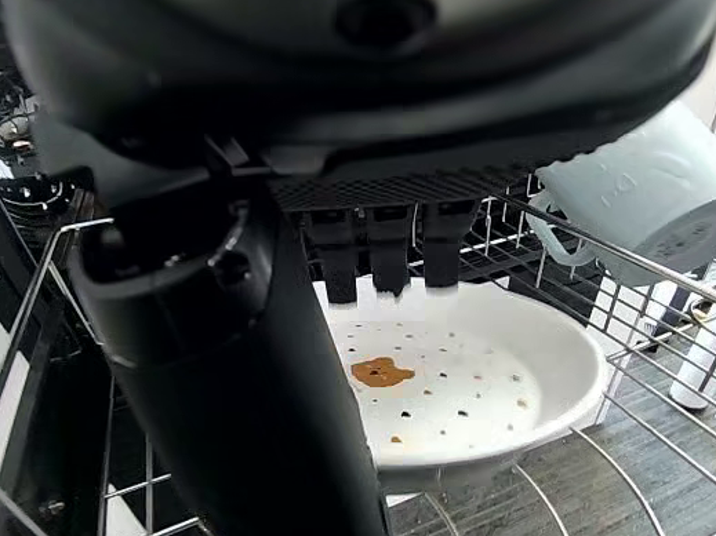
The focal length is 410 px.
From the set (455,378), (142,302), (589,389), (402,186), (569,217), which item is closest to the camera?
(142,302)

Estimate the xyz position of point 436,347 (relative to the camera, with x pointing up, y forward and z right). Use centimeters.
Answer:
(-4.7, 24.0, 4.5)

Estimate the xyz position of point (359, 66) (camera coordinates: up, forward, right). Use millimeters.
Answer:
(21, 47, 0)

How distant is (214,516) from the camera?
0.068m

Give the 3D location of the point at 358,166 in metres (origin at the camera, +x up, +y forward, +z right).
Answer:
(0.014, 0.060, 0.000)

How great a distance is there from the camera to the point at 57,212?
0.258m

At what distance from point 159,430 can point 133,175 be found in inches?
1.52

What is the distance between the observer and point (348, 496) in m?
0.075

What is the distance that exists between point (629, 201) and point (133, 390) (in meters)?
0.263

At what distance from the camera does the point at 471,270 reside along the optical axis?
43.0cm

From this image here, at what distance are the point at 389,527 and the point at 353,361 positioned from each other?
0.153 metres

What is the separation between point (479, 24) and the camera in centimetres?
4.5

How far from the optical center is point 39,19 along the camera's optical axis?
0.147 feet

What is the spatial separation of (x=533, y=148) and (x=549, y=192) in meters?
0.255

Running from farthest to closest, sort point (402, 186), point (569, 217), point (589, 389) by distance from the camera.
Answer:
point (569, 217), point (589, 389), point (402, 186)

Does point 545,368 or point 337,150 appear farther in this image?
point 545,368

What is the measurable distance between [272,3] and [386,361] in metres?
0.214

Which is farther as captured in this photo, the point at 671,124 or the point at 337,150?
the point at 671,124

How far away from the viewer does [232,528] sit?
0.223ft

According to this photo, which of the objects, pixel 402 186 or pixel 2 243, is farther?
pixel 2 243

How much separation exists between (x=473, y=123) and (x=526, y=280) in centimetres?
41.5

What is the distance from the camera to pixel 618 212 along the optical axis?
24.6cm

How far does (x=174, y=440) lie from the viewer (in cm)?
6.2
